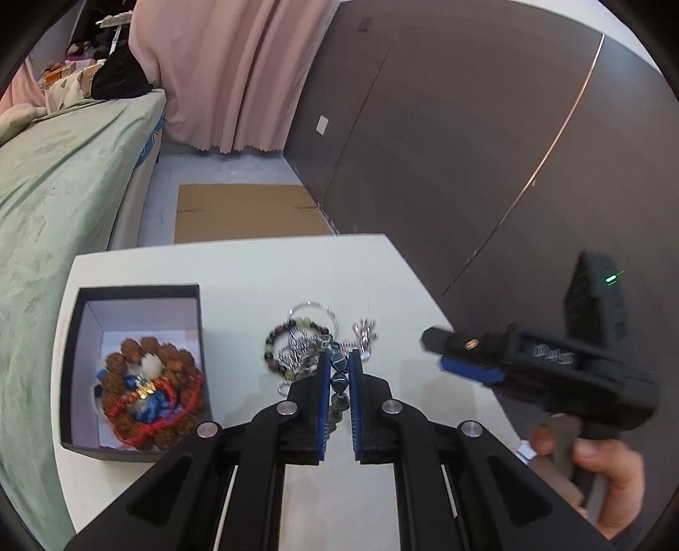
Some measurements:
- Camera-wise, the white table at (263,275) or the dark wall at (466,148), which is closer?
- the white table
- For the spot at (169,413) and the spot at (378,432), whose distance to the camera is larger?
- the spot at (169,413)
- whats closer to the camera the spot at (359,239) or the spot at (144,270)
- The spot at (144,270) is in front.
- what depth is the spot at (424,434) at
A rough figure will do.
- Estimated at 7 centimetres.
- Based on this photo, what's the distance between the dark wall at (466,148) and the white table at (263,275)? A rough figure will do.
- Best guess: 64 centimetres.
